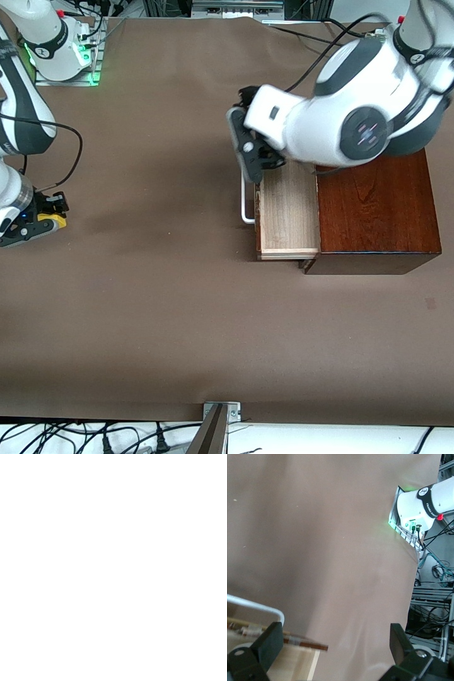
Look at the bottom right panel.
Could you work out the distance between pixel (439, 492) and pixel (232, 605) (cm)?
approximately 71.2 cm

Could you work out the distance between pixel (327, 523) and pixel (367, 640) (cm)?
approximately 42.1 cm

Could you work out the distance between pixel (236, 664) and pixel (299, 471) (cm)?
approximately 52.6 cm

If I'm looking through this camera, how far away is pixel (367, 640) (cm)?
approximately 63.7 cm

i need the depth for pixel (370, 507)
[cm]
approximately 68.3 cm

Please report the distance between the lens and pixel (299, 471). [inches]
approximately 20.2 in

